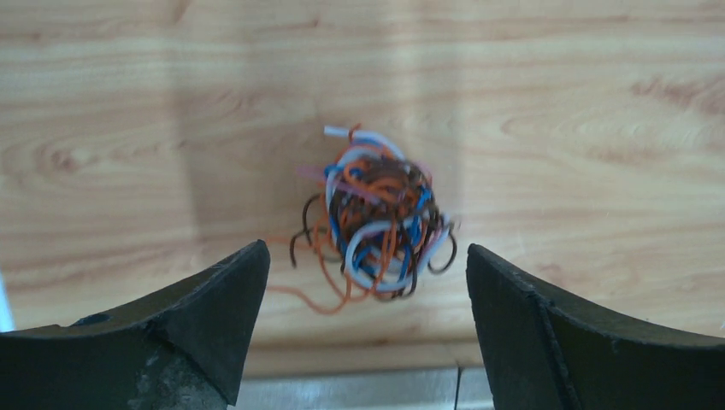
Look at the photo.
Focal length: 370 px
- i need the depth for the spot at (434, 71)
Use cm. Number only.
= 18.9
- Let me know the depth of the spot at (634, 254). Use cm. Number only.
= 23.2
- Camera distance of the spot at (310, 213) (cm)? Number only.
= 19.1
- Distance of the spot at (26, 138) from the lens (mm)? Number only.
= 163
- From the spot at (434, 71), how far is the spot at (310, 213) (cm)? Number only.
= 9.7
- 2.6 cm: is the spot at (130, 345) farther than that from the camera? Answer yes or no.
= yes
